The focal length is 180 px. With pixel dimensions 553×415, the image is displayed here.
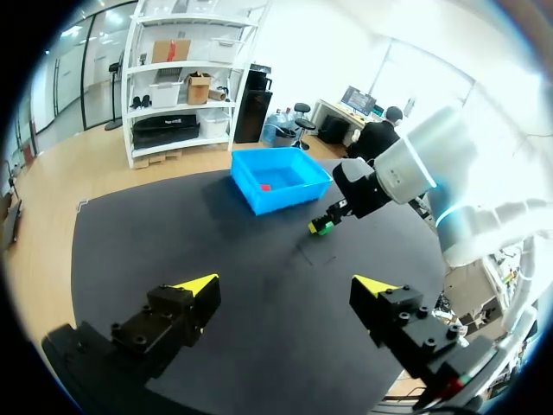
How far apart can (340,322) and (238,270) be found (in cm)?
21.0

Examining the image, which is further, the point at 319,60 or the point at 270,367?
the point at 319,60

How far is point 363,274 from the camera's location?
37.3 cm

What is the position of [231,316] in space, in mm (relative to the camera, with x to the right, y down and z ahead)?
(-84, 165, 242)

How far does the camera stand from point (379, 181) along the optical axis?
27.0 cm

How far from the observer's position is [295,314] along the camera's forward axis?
10.74 inches

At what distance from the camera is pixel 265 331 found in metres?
0.240

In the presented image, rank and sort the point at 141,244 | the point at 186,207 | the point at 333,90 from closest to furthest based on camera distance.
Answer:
1. the point at 141,244
2. the point at 186,207
3. the point at 333,90

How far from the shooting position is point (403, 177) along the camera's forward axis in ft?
0.747

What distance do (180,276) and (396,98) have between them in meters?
3.673

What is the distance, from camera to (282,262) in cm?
33.9

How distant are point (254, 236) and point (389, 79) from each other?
372.0 centimetres

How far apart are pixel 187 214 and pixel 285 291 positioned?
0.821ft

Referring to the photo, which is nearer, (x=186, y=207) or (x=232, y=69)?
(x=186, y=207)

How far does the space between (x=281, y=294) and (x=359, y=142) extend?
1976 mm

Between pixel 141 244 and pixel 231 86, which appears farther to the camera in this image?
pixel 231 86

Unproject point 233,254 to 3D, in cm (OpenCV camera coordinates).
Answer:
(-9.4, 7.9, 32.1)

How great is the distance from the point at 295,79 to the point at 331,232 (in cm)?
246.9

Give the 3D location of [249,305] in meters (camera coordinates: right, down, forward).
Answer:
(-0.058, 0.153, 0.264)

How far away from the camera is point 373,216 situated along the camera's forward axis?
54.8 centimetres

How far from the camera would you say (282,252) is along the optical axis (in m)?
0.354

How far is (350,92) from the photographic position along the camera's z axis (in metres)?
2.485

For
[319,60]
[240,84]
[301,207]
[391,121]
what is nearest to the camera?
[301,207]
